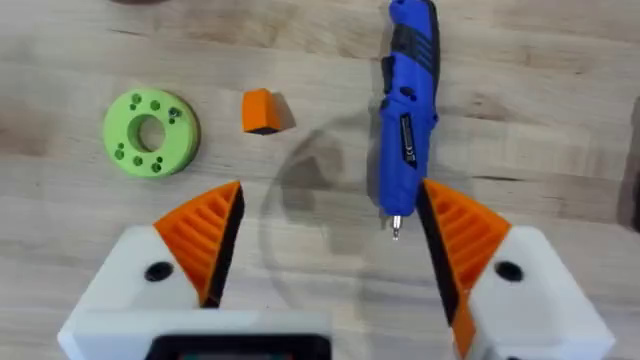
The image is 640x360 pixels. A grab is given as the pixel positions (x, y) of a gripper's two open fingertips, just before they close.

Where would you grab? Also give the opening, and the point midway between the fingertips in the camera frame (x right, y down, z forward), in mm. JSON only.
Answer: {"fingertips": [[155, 131], [157, 80]], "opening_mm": 51, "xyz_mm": [-170, -69, 369]}

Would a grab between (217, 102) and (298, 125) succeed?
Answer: Yes

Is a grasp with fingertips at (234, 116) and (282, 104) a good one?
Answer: Yes

